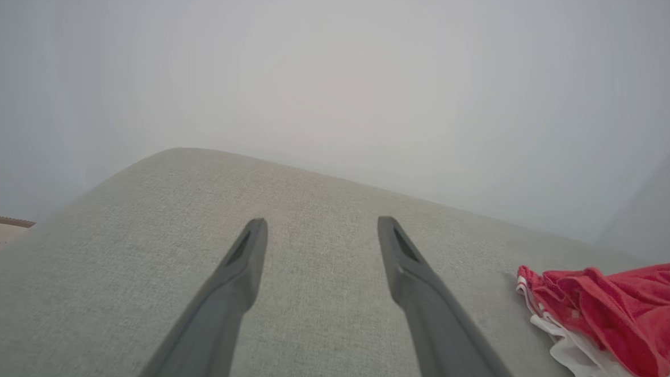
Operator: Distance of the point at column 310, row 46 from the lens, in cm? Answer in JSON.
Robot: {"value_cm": 52.4}
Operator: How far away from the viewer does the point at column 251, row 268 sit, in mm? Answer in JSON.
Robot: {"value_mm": 86}
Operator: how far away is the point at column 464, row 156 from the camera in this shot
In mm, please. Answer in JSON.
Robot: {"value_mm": 622}
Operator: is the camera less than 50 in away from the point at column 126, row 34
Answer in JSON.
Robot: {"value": true}
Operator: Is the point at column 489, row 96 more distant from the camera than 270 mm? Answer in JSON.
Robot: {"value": true}
